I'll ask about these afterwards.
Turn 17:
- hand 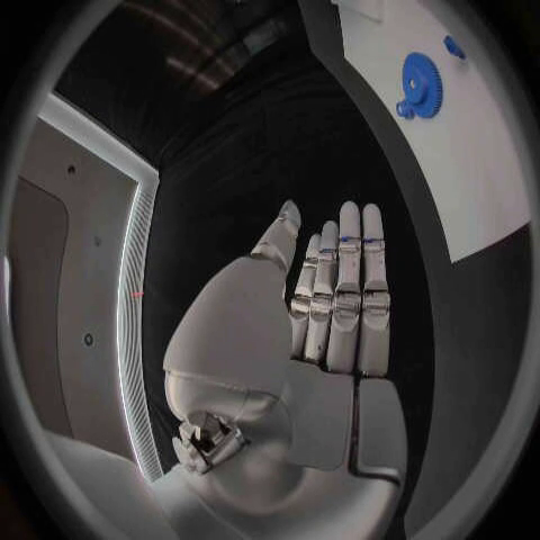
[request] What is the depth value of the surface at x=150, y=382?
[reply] About 1.145 m.
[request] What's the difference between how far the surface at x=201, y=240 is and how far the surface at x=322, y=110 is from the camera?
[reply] About 0.279 m.
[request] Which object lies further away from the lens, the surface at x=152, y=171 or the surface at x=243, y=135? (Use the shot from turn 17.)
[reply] The surface at x=152, y=171.
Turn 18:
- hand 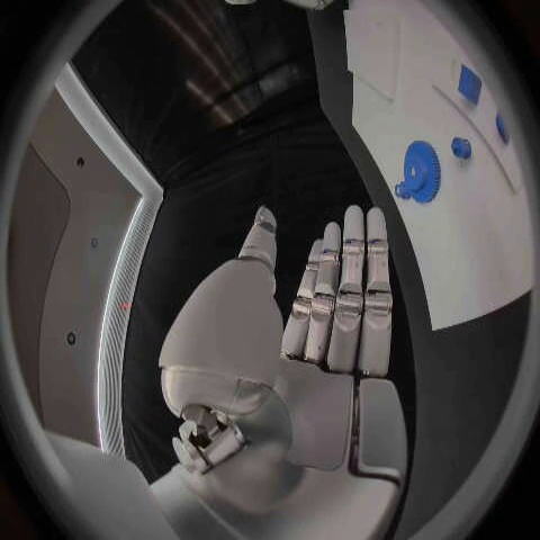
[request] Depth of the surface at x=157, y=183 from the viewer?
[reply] About 1.353 m.
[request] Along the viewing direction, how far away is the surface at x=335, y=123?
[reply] About 0.346 m.
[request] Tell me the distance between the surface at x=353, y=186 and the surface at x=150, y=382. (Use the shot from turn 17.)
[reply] About 2.128 m.
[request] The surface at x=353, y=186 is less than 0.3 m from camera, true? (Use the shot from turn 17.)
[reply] No.
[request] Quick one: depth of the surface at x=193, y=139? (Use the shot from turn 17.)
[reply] About 1.100 m.
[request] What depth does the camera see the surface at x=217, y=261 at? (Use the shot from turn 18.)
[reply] About 0.866 m.
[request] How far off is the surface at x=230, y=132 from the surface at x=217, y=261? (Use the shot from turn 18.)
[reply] About 0.858 m.
